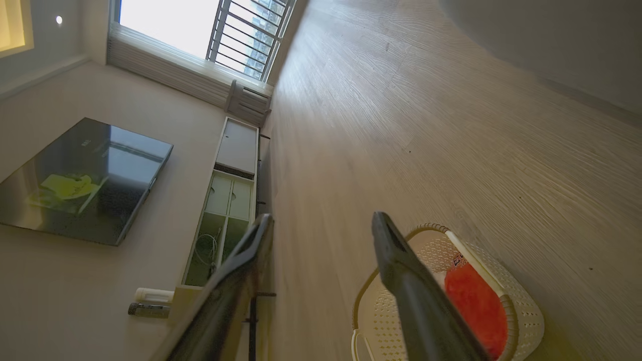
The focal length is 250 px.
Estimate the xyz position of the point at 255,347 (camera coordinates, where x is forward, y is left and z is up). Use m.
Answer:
(1.450, 0.384, -1.005)

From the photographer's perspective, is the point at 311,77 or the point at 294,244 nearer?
the point at 294,244

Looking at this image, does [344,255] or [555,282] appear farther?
[344,255]

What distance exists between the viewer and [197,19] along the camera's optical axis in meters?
3.291

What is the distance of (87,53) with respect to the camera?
3.036 m

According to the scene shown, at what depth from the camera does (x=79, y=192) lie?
5.163 feet

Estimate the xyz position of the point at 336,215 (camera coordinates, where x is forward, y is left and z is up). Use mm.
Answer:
(1019, -69, -152)

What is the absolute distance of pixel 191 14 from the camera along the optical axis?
325.5 cm

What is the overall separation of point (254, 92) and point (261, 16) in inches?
41.68

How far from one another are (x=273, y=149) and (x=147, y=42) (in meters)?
2.451

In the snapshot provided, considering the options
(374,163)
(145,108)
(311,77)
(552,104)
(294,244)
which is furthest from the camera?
(145,108)

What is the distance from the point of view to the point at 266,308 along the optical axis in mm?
1514

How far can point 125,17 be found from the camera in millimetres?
3188

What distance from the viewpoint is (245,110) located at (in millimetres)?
3339

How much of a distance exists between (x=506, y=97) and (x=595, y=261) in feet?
1.103

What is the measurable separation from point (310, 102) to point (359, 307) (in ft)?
5.043

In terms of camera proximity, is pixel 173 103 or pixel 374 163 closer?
pixel 374 163

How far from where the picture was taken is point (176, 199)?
1.968 meters

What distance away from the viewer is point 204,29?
334.8cm

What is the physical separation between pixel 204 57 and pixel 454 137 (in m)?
3.903

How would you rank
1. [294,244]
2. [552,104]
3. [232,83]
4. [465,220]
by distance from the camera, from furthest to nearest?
1. [232,83]
2. [294,244]
3. [465,220]
4. [552,104]

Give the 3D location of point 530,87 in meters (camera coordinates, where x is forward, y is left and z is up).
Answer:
(0.460, -0.404, 0.175)

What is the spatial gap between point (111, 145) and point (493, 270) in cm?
260.3
